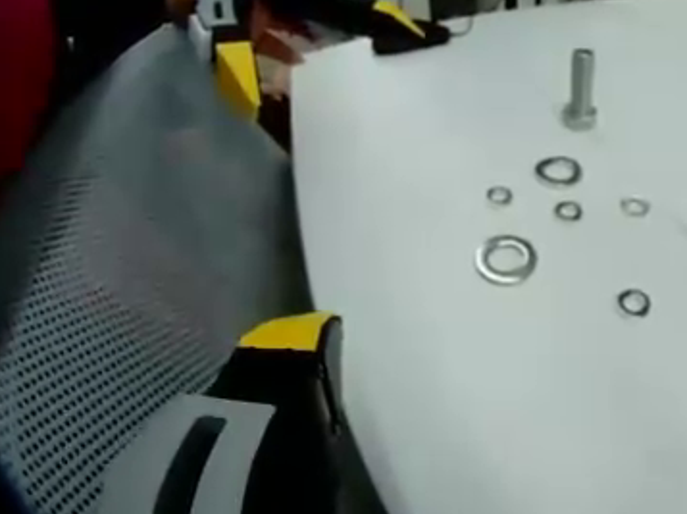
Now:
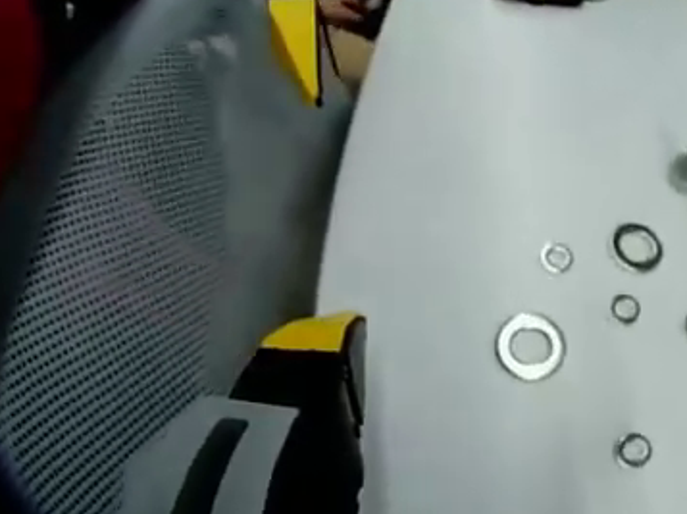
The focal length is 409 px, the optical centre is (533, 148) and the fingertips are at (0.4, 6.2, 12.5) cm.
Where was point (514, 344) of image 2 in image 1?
[490, 261]
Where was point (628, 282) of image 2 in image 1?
[562, 193]
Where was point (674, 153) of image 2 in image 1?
[560, 104]
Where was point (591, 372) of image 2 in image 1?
[563, 262]
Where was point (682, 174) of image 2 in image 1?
[573, 116]
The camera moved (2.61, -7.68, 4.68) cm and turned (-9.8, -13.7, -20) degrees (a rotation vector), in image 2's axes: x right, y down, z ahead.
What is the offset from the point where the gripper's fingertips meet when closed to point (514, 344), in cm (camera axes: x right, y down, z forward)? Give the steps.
Match in image 1: (490, 261)
Lens distortion: too large to triangulate
Depth ≈ 19.3 cm
Right of the camera ≈ -1.0 cm
Down from the camera ≈ 10.1 cm
From the fingertips = (right, down, depth) - fingertips = (-1.0, 10.1, 19.3) - (0.4, 6.2, 12.5) = (-1.4, 3.9, 6.8) cm
Between the fingers? no
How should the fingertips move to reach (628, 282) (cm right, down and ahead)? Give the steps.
Match in image 1: (562, 193)
Lens distortion: small
With the camera's turn undone = (562, 193) rotated by (9.8, 13.7, 20) degrees = (656, 149)
Parallax in y = 149 - 282 = -133 px
Pixels from centre = 149 - 148 = 1 px
Depth = (focal length × move down - pixels from centre × move ahead) / parallax = (409 × (-7.68) - 1 × 4.68) / (-133) = (-3141.12 - 4.68) / (-133) = -3145.8 / (-133) = 23.7 cm
Right of the camera ≈ 5.8 cm
Down from the camera ≈ 8.2 cm
From the fingertips = (right, down, depth) - fingertips = (5.8, 8.2, 23.7) - (0.4, 6.2, 12.5) = (5.4, 2.0, 11.2) cm
Between the fingers? no
